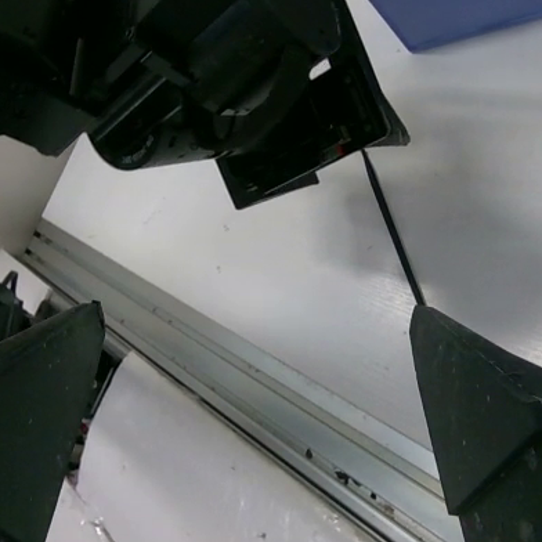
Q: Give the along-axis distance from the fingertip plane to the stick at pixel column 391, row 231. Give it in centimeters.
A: Approximately 18.8 cm.
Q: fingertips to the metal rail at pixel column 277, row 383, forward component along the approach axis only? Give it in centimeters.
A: Approximately 11.6 cm.
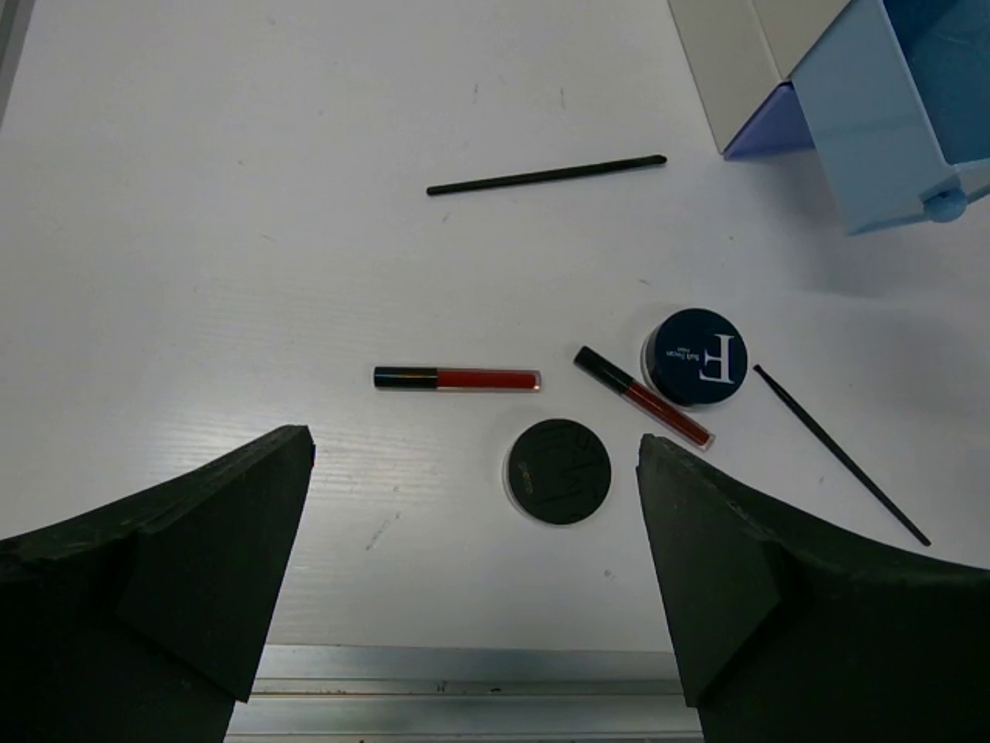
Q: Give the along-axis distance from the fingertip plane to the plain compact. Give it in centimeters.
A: Approximately 10.3 cm.
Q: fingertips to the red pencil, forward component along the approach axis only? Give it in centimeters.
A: Approximately 15.9 cm.
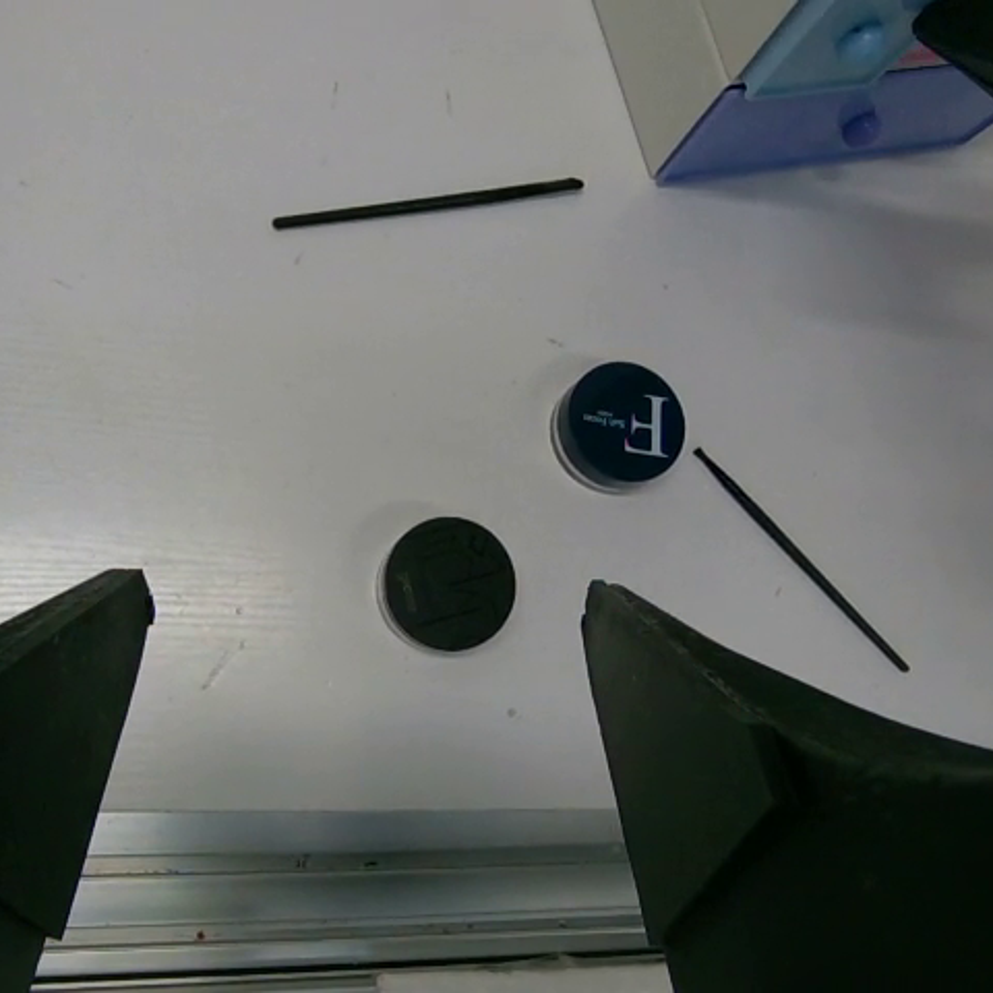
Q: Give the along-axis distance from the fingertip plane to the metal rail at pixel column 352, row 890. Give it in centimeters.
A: Approximately 1.7 cm.
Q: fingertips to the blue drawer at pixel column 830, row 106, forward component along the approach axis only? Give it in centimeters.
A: Approximately 36.1 cm.
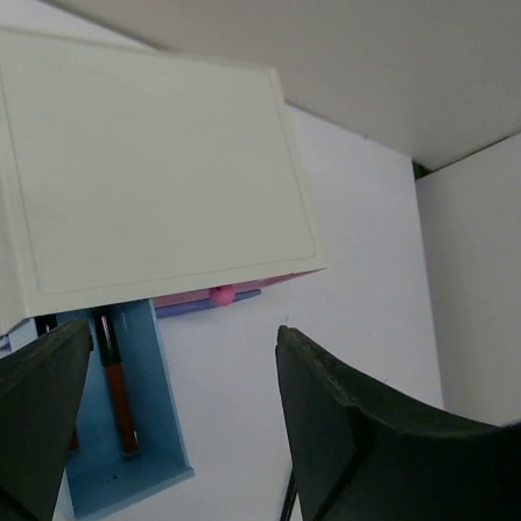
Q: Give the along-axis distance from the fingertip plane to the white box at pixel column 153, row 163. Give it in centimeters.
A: Approximately 16.6 cm.
